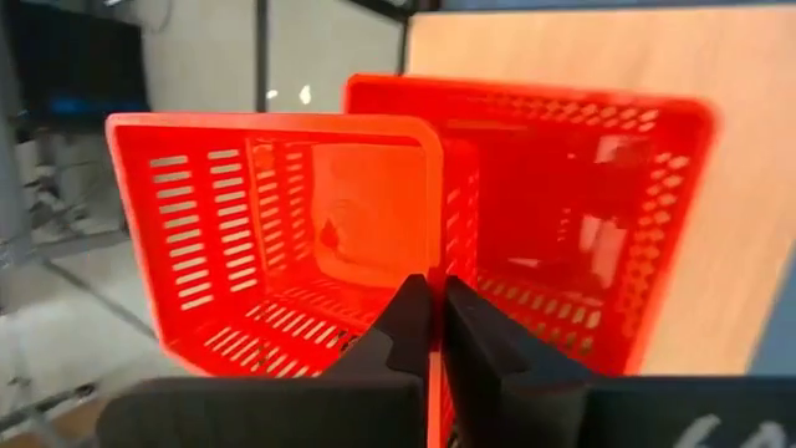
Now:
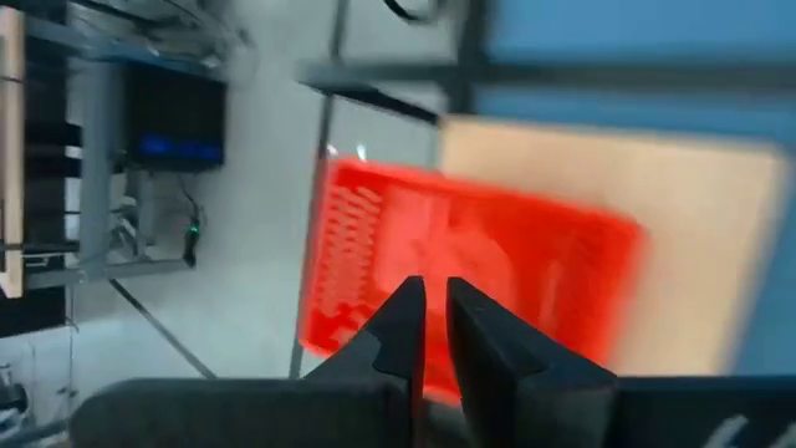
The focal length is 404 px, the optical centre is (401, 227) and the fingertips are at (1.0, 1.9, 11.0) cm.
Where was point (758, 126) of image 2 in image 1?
out of view
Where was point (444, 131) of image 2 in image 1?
[411, 31]
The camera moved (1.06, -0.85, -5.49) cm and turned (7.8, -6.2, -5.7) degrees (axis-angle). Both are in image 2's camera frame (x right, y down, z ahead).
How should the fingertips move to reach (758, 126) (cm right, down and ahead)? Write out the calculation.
Match in image 1: out of view, so can't triangulate
Depth by eye ≈ 22.6 cm
Right of the camera ≈ 20.2 cm
Down from the camera ≈ -5.8 cm
Offset = (right, down, depth) − fingertips = (20.2, -5.8, 22.6) − (1.0, 1.9, 11.0) = (19.2, -7.7, 11.6) cm
Between the fingers? no
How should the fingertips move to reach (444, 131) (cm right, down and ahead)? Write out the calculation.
Match in image 1: (411, 31)
Lens distortion: small
Corrected for the turn = (411, 31) rotated by (-7.8, 6.2, 5.7) degrees = (469, 97)
Parallax in y = 97 − 131 = -34 px
Pixels from centre = 97 − 227 = -130 px
Depth = (focal length × move down − pixels from centre × move ahead) ÷ parallax = (404 × (-0.85) − (-130) × (-5.49)) ÷ (-34) = (-343.4 − 713.7) ÷ (-34) = -1057.1 ÷ (-34) = 31.1 cm
Right of the camera = (x − centre x) × depth ÷ focal length = (444 − 401) × 31.1 ÷ 404 = 3.3 cm
Down from the camera = (y − centre y) × depth ÷ focal length = (131 − 227) × 31.1 ÷ 404 = -7.4 cm
Offset = (right, down, depth) − fingertips = (3.3, -7.4, 31.1) − (1.0, 1.9, 11.0) = (2.3, -9.3, 20.1) cm
Between the fingers? no
